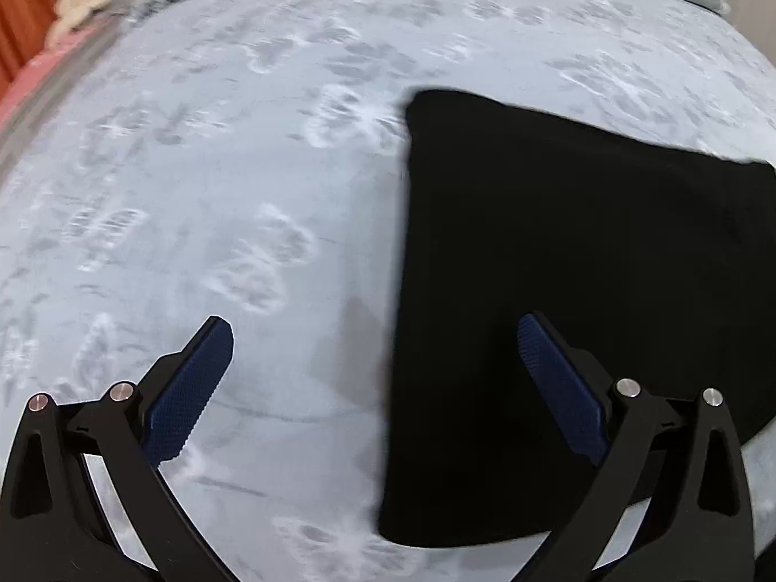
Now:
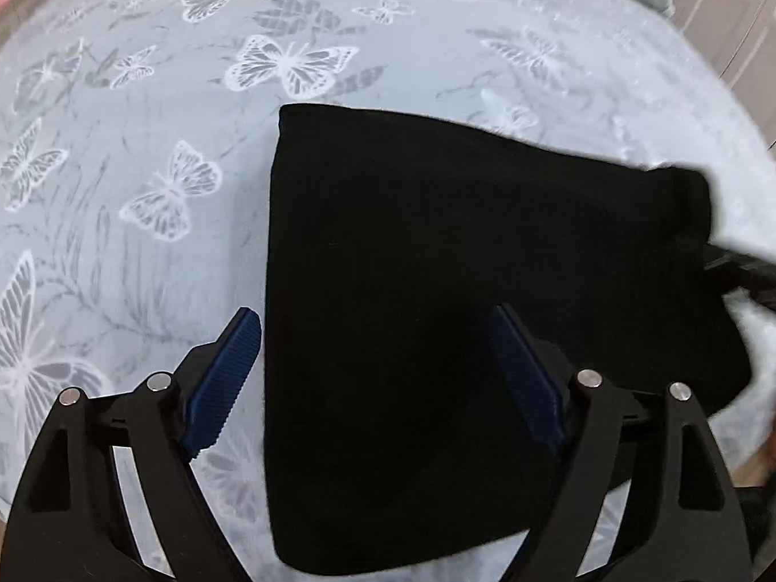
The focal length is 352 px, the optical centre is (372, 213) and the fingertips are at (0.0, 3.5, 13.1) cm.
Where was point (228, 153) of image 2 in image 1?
[318, 216]
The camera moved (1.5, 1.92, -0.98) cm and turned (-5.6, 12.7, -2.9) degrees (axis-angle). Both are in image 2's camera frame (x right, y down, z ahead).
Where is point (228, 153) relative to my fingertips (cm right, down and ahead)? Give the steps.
In image 1: (318, 216)
Lens distortion: too large to triangulate
Estimated depth ~ 23.0 cm
Right of the camera ~ -10.1 cm
Down from the camera ~ -4.2 cm
From the fingertips = (right, down, depth) - fingertips = (-10.1, -4.2, 23.0) - (0.0, 3.5, 13.1) = (-10.1, -7.7, 9.9) cm
Between the fingers? no
